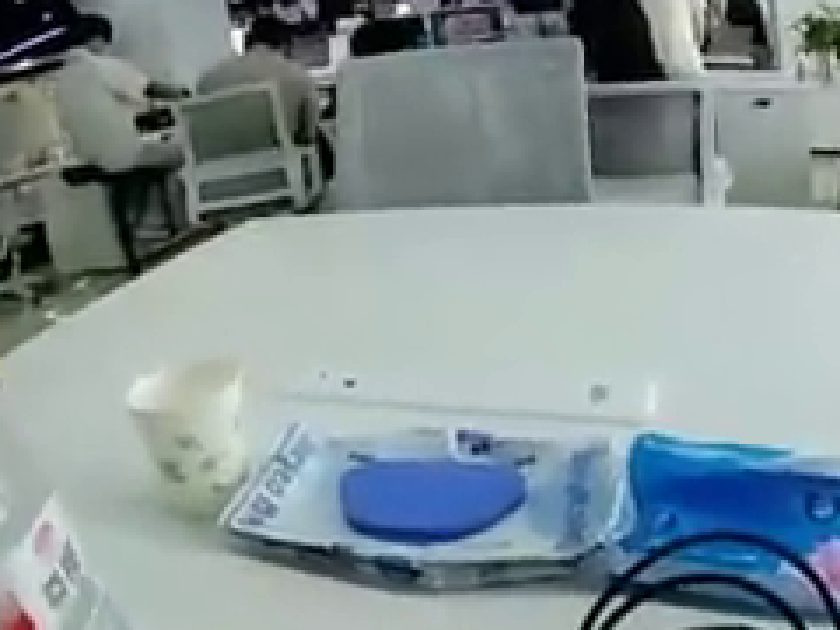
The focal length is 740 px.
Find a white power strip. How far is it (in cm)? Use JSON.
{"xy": [502, 397], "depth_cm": 55.6}
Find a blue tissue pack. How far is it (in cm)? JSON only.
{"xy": [750, 502], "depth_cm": 33.4}
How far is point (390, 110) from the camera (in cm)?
125.7
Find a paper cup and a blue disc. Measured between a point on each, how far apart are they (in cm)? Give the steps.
Paper cup: at (190, 425), depth ≈ 45.2 cm
Blue disc: at (425, 495), depth ≈ 43.3 cm
Difference in the image plane ≈ 14.9 cm
Depth difference = 45.2 − 43.3 = 1.9 cm
Total distance = √(difference in the image plane² + depth difference²) = √(14.9² + 1.9²) = 15.0 cm
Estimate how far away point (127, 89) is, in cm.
353.4
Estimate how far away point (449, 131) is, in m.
1.219
